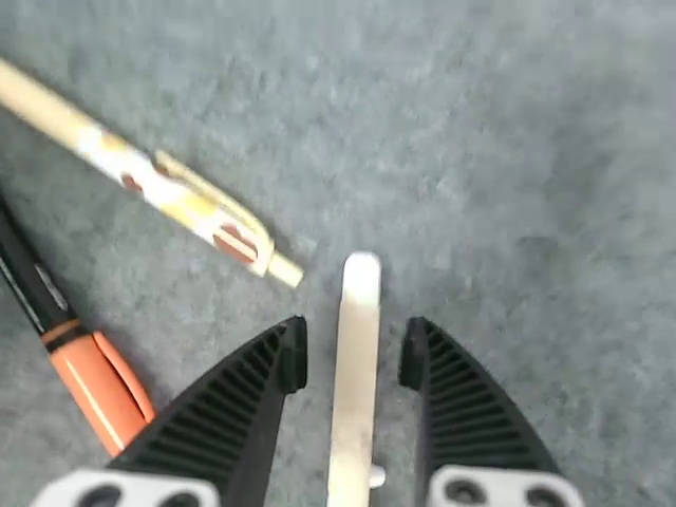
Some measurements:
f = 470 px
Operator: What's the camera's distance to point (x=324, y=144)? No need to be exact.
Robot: 0.16 m
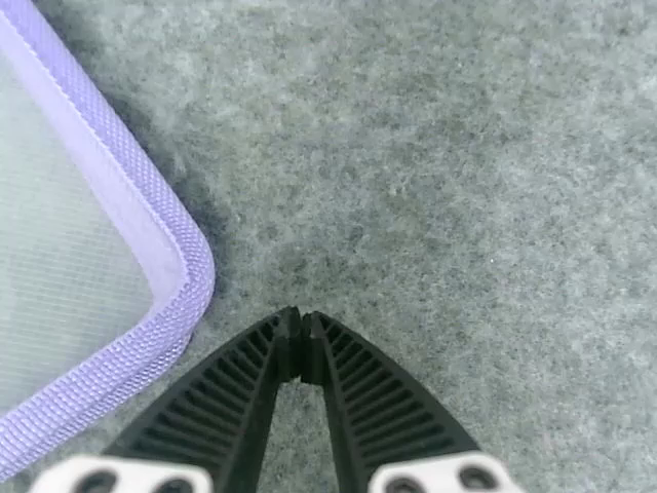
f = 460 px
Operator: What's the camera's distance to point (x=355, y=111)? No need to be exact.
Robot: 0.15 m
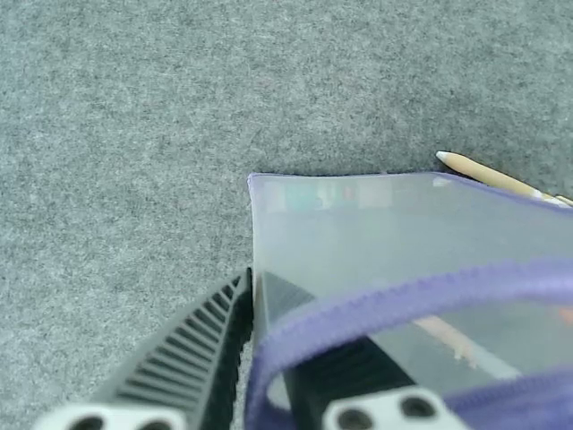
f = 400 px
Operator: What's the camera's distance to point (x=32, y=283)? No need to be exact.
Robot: 0.28 m
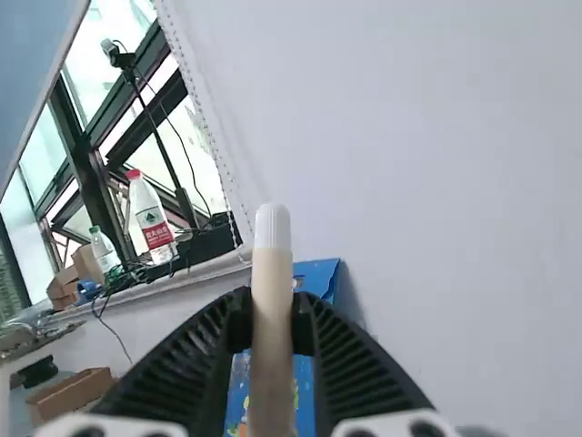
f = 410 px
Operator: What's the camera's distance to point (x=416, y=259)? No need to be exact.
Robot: 0.46 m
